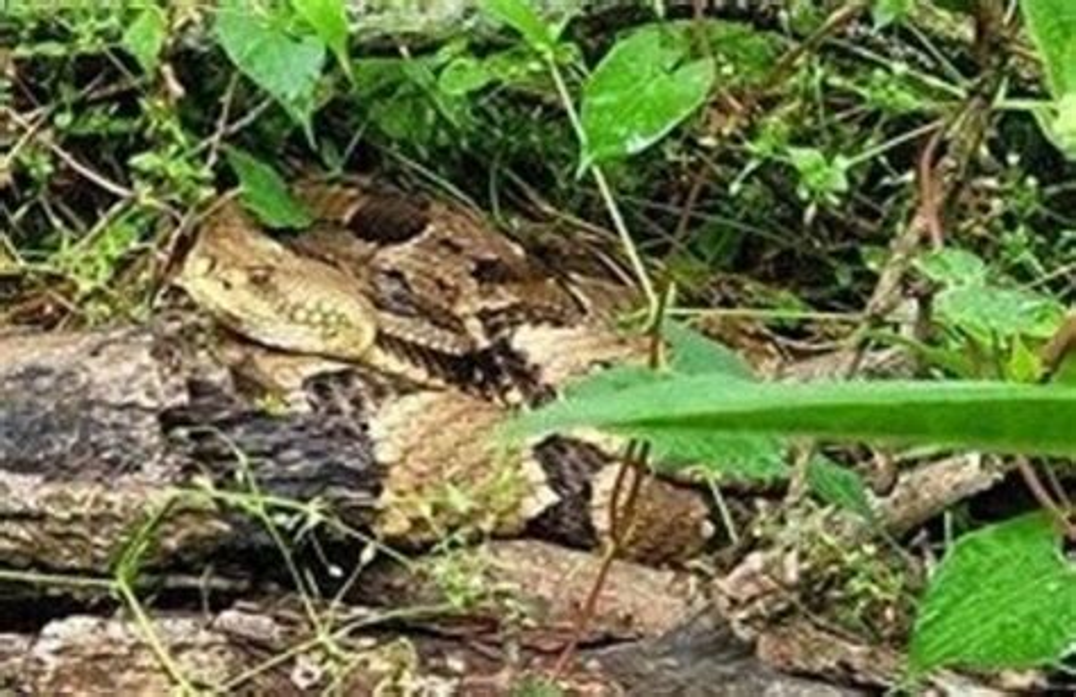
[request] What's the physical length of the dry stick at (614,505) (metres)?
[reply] 0.127 m.
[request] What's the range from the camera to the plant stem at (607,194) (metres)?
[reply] 1.099 m.
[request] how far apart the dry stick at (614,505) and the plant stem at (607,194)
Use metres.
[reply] 0.163 m.
